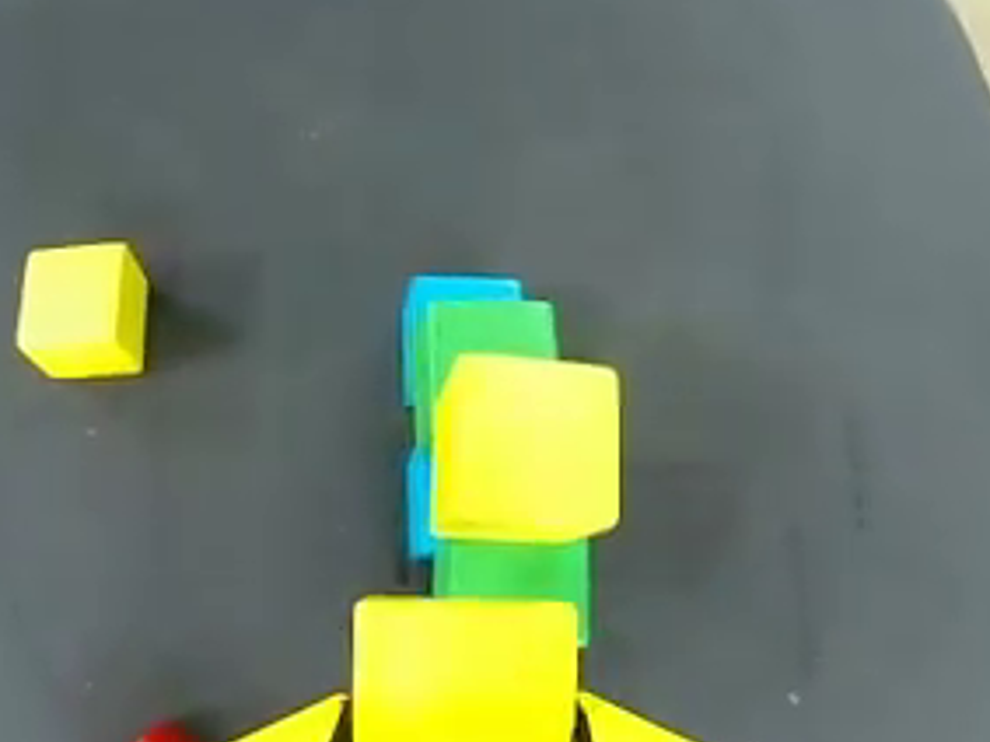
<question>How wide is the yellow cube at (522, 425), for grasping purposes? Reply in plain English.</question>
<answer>My estimate is 32 mm.</answer>
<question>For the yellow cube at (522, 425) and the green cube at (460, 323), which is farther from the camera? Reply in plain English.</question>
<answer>The green cube is deeper.</answer>
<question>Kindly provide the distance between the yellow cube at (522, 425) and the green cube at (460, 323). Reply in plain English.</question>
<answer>The distance is about 40 mm.</answer>
